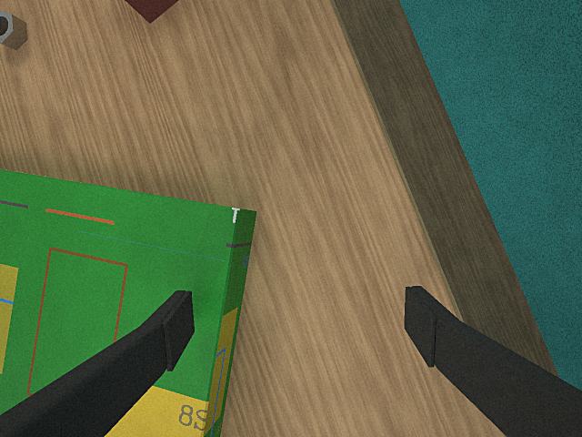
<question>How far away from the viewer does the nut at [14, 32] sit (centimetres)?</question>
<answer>18.7 cm.</answer>
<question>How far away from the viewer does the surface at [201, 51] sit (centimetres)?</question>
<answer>17.2 cm.</answer>
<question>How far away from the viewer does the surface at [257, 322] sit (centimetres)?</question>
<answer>16.2 cm.</answer>
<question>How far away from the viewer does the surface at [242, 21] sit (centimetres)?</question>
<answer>16.7 cm.</answer>
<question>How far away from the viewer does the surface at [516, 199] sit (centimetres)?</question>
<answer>74.8 cm.</answer>
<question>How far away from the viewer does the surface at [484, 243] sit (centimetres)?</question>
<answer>93.3 cm.</answer>
